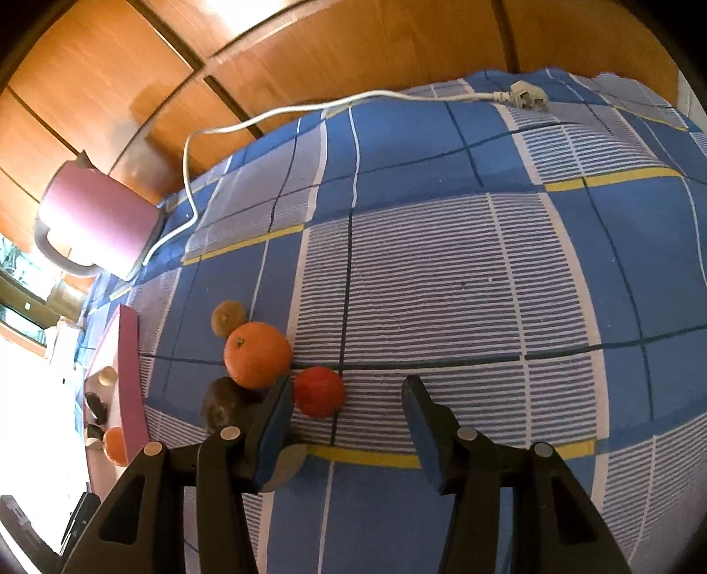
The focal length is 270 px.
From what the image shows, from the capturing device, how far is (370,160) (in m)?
0.204

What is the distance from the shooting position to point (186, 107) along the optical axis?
0.278 metres

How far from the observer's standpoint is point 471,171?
15.9 cm

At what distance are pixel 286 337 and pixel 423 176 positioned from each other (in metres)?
0.147

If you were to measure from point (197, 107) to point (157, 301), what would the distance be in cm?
30.0

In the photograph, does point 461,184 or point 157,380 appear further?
point 157,380

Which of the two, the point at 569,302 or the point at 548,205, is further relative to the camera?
the point at 548,205

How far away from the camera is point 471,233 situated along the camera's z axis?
0.143 metres

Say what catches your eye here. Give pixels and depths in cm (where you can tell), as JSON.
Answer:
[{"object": "red fruit", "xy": [317, 390], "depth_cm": 12.1}, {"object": "plug", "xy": [526, 99]}, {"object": "small brownish fruit", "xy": [228, 318], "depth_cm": 17.3}, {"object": "dark fruit", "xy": [220, 403], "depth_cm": 13.8}]

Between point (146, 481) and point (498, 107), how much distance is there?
0.915 feet

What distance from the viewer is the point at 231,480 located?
0.183ft

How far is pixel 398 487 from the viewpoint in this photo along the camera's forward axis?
0.104m

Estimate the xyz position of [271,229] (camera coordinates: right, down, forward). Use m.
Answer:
(-0.065, -0.067, 0.219)

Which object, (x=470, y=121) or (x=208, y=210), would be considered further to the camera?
(x=208, y=210)

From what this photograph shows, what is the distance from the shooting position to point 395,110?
0.194m

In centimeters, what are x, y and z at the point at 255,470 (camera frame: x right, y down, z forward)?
(-2.6, 4.6, 6.4)

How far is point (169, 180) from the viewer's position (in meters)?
0.414

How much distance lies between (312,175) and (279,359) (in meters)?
0.175
